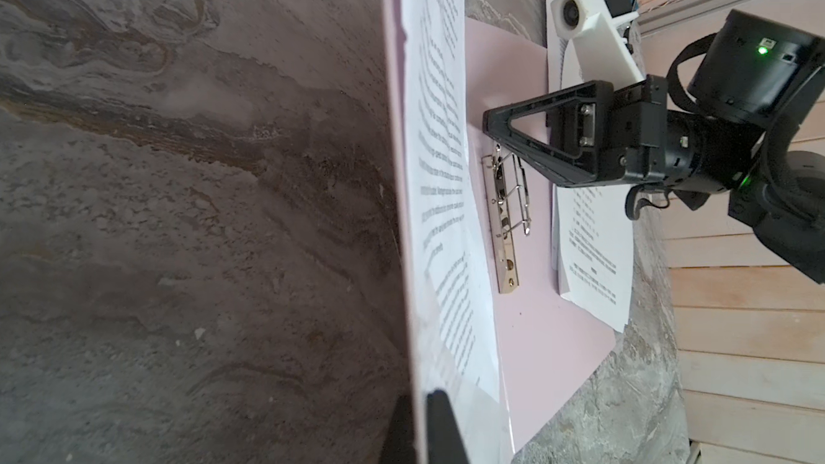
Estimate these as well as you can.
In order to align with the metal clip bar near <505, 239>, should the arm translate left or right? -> right
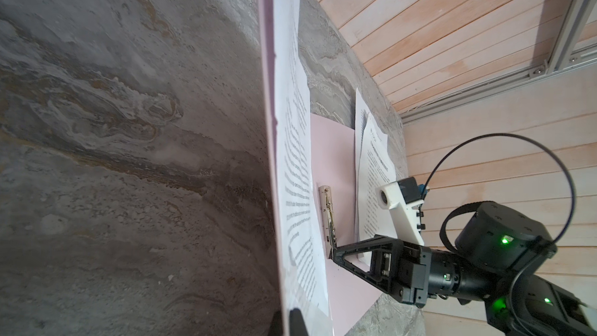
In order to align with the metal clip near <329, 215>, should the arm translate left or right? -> right
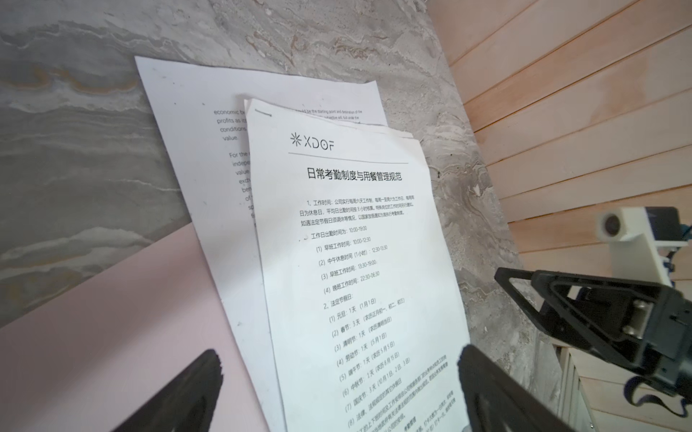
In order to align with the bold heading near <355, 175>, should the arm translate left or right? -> right
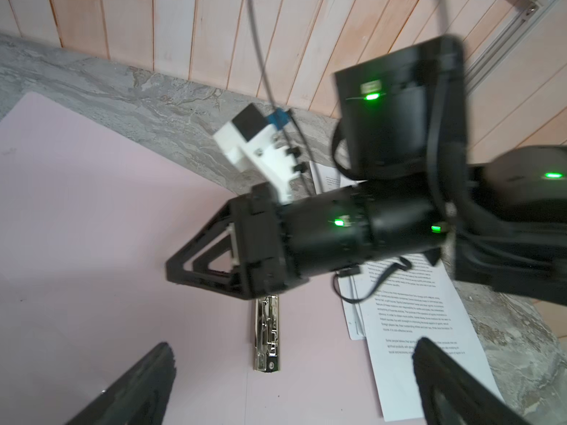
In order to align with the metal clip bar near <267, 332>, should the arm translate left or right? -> left
